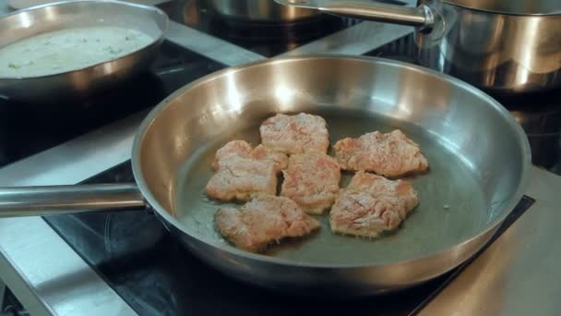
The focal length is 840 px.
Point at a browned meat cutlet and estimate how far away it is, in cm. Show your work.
Position in the image: (264, 222)
Endpoints: (218, 226), (316, 220)
Apparent size = sqrt((316 - 218)^2 + (226 - 220)^2) = 98 px
Actual size: about 8.1 cm
Distance = focal length * actual size / apparent size = 840 * 8.1 / 98 = 69.4 cm
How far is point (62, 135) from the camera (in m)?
0.853
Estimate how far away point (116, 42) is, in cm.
98.4
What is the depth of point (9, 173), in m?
0.796
